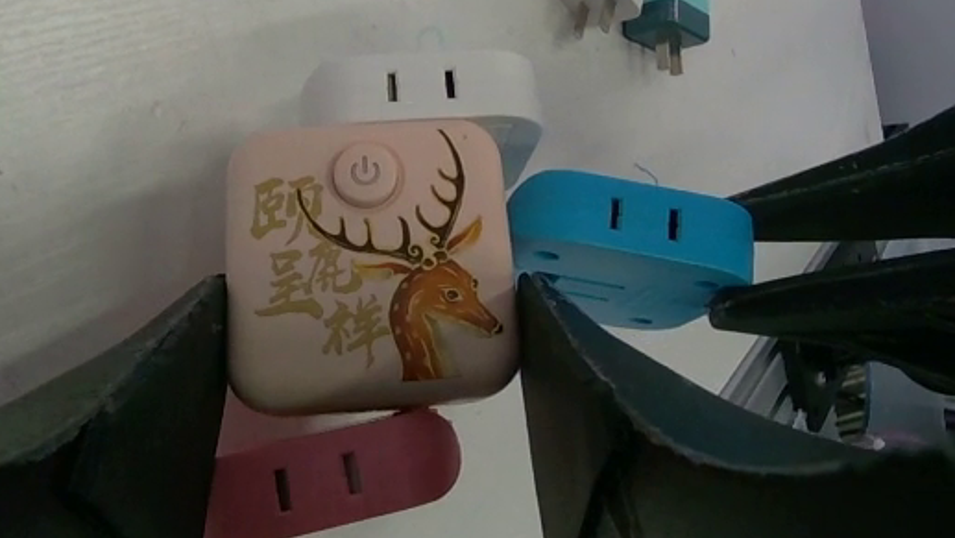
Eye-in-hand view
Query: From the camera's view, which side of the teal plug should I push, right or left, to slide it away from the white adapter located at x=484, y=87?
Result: left
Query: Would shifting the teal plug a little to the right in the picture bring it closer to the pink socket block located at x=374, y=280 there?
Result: no
